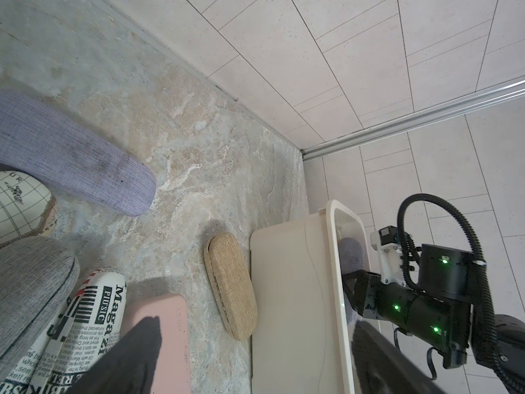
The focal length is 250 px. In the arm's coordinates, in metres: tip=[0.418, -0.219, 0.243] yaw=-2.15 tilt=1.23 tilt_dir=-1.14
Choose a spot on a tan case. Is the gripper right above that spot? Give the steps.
Tan case: at (229, 276)
Where the gripper would land: (61, 319)
Gap right in the picture ~ 0.202 m
Gap up in the picture ~ 0.047 m
Picture right, in the arm's axes = (cos(yaw), sin(yaw)) = (cos(-2.15), sin(-2.15)) = (-0.547, -0.837)
Picture up, in the arm's axes = (-sin(yaw), cos(yaw)) = (0.837, -0.547)
Move = gap right * picture right + gap up * picture up = 0.202 * (-0.547, -0.837) + 0.047 * (0.837, -0.547) = (-0.071, -0.195) m
New position = tip + move = (0.418, -0.219) + (-0.071, -0.195) = (0.347, -0.414) m
Length of the move = sqrt((-0.071)**2 + (-0.195)**2) = 0.208 m
Lined up (within 0.02 m)? 0.208 >= 0.02, so no
